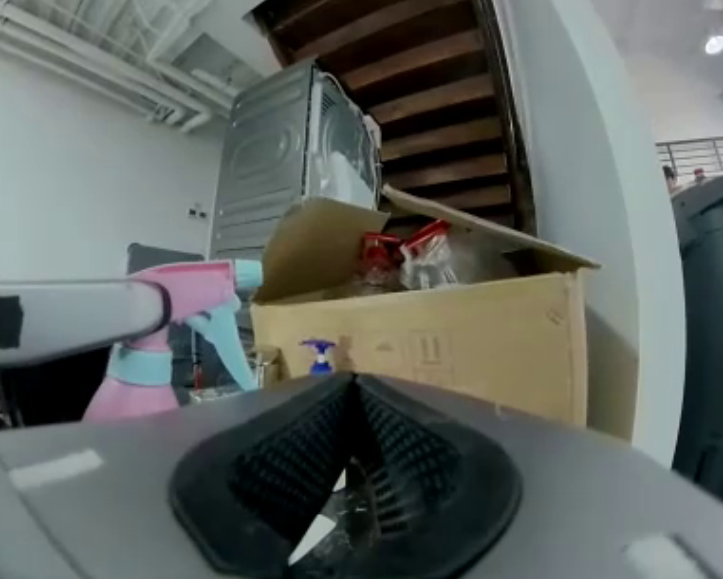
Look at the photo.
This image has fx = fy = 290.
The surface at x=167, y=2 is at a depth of 102.5 cm.
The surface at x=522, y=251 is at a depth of 63.3 cm.
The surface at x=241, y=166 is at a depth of 96.6 cm.
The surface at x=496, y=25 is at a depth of 112.4 cm.
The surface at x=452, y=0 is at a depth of 95.5 cm.
